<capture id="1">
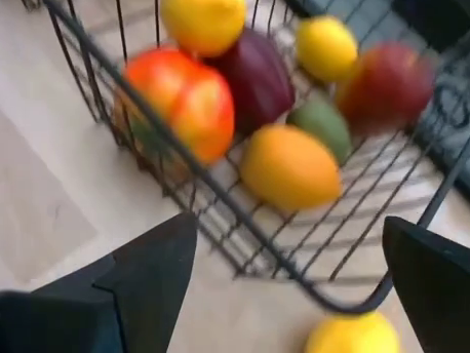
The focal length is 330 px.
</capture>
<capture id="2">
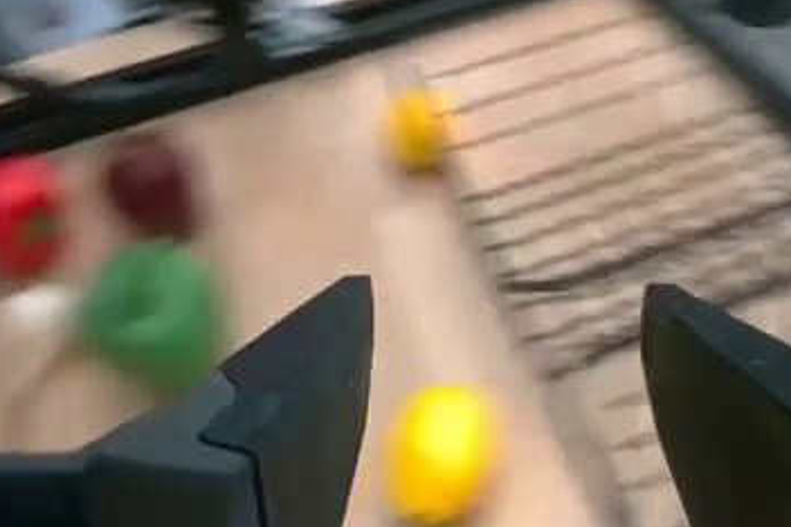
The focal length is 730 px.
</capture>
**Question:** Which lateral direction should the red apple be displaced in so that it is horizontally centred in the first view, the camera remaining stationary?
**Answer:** Left

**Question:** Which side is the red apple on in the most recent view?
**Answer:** Left

